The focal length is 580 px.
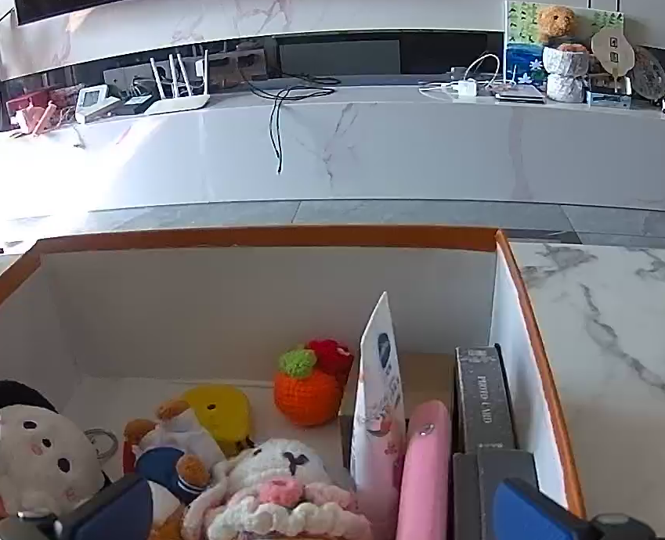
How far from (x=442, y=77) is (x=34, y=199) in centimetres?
146.3

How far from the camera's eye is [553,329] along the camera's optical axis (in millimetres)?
435

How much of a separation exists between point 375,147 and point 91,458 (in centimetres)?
152.4

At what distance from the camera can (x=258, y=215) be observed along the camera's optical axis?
1727mm

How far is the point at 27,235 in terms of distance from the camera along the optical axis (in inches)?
71.76

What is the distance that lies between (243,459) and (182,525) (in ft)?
0.177

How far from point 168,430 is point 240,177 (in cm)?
156.6

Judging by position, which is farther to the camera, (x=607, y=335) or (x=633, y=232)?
(x=633, y=232)

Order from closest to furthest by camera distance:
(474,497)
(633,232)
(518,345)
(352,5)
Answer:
(474,497) → (518,345) → (633,232) → (352,5)

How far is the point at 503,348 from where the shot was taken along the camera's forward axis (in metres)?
0.313

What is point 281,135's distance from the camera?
1721 millimetres

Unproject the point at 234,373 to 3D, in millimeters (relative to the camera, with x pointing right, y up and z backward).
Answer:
(-66, -70, -390)

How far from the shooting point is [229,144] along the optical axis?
174.6 cm

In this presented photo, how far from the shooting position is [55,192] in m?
1.874

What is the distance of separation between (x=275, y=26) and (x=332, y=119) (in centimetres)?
42.1

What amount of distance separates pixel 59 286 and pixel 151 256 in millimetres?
77

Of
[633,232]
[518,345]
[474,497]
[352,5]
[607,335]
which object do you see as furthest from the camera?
[352,5]

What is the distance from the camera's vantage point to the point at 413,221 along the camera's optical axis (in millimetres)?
1630

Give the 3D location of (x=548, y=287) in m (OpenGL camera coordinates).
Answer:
(0.189, -0.012, -0.492)

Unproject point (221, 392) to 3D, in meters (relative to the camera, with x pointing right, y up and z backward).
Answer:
(-0.069, -0.075, -0.356)

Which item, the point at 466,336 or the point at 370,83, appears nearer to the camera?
the point at 466,336

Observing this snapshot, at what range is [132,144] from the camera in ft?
5.831
